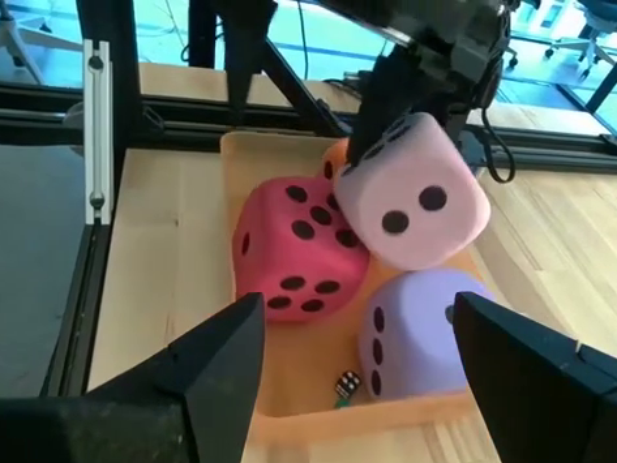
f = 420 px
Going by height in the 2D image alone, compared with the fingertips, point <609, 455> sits lower.
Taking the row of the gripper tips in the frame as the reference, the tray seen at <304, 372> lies below it.
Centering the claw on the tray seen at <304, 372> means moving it 3cm to the left and 14cm down.
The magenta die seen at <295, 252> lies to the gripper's left.
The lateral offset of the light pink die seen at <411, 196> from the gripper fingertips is 4cm to the right.
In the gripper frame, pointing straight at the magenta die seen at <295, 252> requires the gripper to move down.
